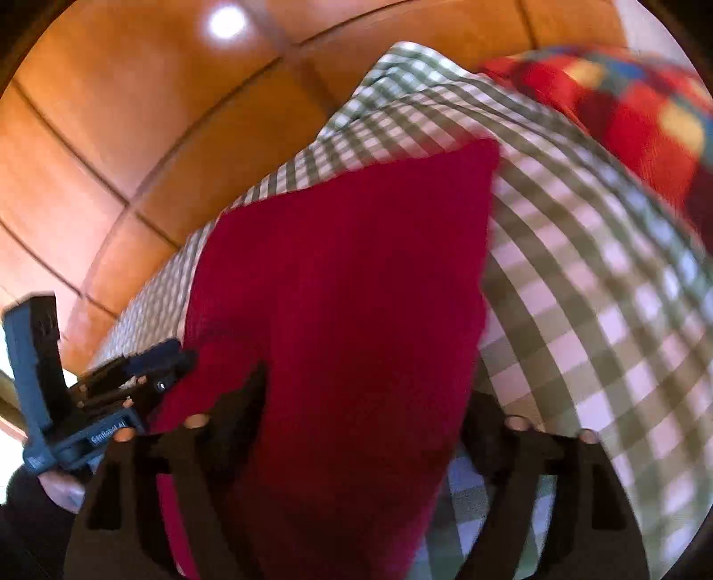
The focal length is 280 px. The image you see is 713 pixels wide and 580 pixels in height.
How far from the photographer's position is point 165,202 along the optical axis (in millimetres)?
415

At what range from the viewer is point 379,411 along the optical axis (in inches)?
3.19

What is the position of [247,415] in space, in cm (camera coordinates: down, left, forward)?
(3.8, 3.2, 7.7)

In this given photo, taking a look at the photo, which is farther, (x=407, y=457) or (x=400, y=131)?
(x=400, y=131)

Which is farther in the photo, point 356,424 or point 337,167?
point 337,167

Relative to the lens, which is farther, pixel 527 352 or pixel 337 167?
pixel 337 167

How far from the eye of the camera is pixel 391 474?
0.073 metres

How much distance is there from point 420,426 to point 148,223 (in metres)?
0.586

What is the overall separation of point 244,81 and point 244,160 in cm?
14.3

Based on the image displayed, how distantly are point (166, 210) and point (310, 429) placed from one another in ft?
1.730

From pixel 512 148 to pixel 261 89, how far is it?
369 mm

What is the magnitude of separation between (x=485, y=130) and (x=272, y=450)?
0.259m

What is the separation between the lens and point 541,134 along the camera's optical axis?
14.6 cm

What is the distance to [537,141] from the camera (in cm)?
14.5

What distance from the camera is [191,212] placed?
1.464ft

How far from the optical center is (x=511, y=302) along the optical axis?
0.384ft

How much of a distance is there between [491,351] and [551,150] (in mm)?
158

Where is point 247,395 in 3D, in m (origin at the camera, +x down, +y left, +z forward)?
(0.033, 0.034, 0.084)

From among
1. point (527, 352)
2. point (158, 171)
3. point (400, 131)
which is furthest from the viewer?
point (158, 171)

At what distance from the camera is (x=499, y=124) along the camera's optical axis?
0.564 feet

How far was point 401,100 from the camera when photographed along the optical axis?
0.860 feet

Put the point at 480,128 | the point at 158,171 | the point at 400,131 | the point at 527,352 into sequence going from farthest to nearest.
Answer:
1. the point at 158,171
2. the point at 400,131
3. the point at 480,128
4. the point at 527,352

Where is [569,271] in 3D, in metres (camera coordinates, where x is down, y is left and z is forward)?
(-0.013, -0.114, 0.105)
